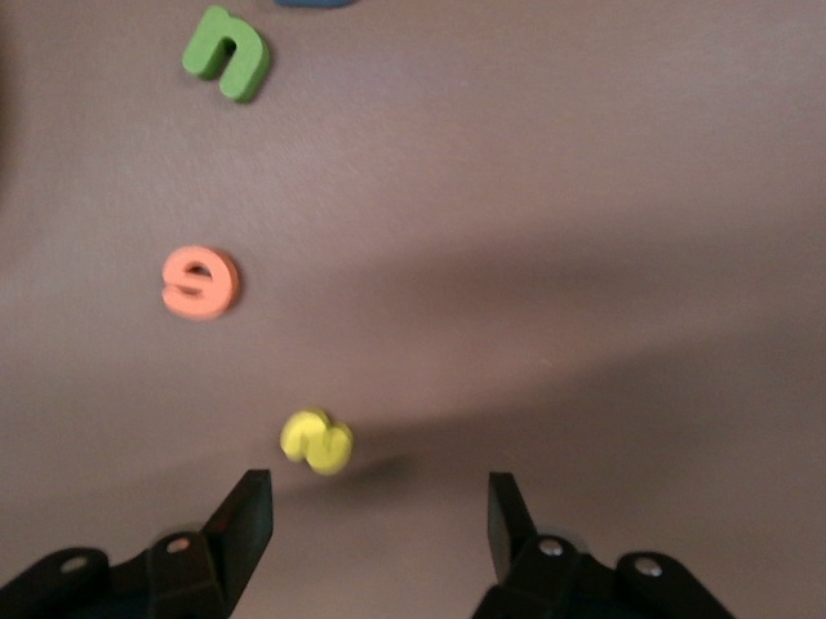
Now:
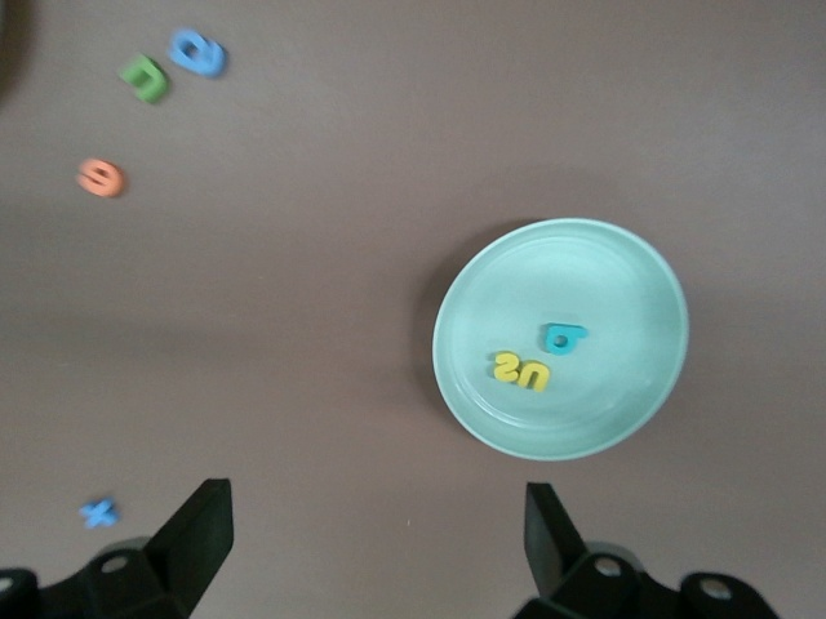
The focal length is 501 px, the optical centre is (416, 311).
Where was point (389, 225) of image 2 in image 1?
[771, 166]
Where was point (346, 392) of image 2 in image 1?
[763, 524]
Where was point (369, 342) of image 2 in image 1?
[787, 412]
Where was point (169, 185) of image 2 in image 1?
[325, 247]
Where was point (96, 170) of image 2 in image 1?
[189, 269]
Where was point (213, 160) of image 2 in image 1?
[395, 168]
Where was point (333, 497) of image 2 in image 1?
out of view
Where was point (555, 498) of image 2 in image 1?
on the gripper
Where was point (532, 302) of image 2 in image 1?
out of view
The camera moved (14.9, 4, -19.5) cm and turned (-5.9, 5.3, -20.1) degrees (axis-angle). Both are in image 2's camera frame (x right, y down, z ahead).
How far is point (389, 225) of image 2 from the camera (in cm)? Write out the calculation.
Match in image 1: (771, 166)
Lens distortion: small
Without the rotation = (771, 166) rotated by (5.9, -5.3, 20.1) degrees = (748, 240)
Disparity in x = 748 - 389 = 359 px
Pixels from centre = 748 - 416 = 332 px
Depth = (focal length * move right - pixels from centre * move ahead) / disparity = (501 * 14.9 - 332 * (-19.5)) / 359 = (7464.9 - (-6474)) / 359 = 13938.9 / 359 = 38.8 cm
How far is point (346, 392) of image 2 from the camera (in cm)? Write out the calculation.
Match in image 1: (763, 524)
Lens distortion: small
Without the rotation = (763, 524) rotated by (5.9, -5.3, 20.1) degrees = (610, 545)
Disparity in x = 610 - 346 = 264 px
Pixels from centre = 610 - 416 = 194 px
Depth = (focal length * move right - pixels from centre * move ahead) / disparity = (501 * 14.9 - 194 * (-19.5)) / 264 = (7464.9 - (-3783)) / 264 = 11247.9 / 264 = 42.6 cm
